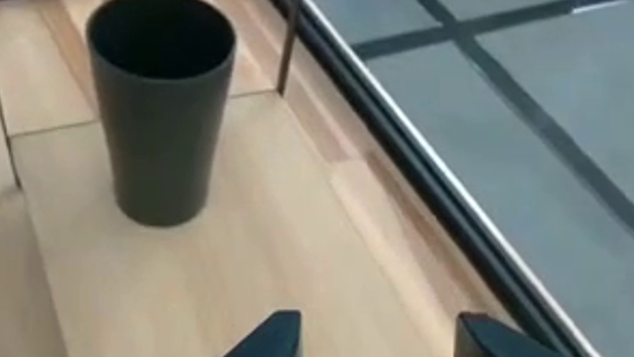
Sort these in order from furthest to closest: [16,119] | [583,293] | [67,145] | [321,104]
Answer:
[583,293] > [321,104] > [16,119] > [67,145]

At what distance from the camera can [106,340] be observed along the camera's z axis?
0.398 meters

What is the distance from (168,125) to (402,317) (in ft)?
0.643

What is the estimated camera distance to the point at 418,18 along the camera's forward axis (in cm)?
233.5

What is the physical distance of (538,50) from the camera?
2240 mm

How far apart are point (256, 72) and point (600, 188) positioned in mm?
1471

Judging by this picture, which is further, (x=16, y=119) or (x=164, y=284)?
(x=16, y=119)

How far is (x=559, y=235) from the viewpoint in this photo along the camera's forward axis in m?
1.722

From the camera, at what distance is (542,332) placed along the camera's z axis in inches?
19.47

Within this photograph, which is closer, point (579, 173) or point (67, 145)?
point (67, 145)

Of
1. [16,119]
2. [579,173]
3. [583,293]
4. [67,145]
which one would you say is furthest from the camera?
[579,173]

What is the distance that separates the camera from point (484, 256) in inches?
20.71

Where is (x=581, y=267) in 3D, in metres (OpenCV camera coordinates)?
(0.634, 0.215, 1.662)

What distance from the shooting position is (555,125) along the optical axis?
2008mm

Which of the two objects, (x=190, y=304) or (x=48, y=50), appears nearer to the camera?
(x=190, y=304)

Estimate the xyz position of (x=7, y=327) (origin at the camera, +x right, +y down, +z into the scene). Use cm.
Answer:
(-19.4, 9.4, 43.8)

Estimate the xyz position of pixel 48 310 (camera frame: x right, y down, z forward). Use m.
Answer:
(-0.173, 0.085, 0.451)

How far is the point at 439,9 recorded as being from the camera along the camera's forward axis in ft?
7.584

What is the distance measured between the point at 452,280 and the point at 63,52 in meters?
0.379

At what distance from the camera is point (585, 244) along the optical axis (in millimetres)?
1715

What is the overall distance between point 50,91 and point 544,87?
179.1cm

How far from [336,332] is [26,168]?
0.752ft

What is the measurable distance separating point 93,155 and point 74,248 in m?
0.077
